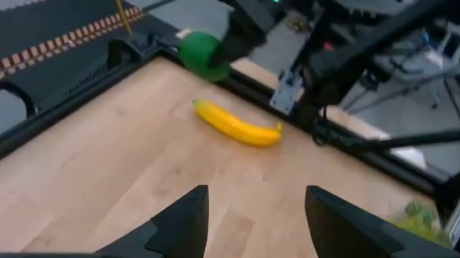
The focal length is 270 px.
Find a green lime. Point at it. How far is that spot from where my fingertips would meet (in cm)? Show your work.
Where the fingertips would meet: at (256, 200), depth ≈ 11.0 cm
Green lime: at (198, 45), depth ≈ 40.3 cm
Ahead = object depth − fingertip depth = 40.3 − 11.0 = 29.3 cm
Right of the fingertips ≈ -5.9 cm
Down from the fingertips ≈ -17.8 cm
Total distance = √(ahead² + right² + down²) = √(29.3² + (-5.9)² + (-17.8)²) = 34.8 cm
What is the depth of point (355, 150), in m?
0.61
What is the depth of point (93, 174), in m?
0.39
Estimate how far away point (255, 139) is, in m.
0.53
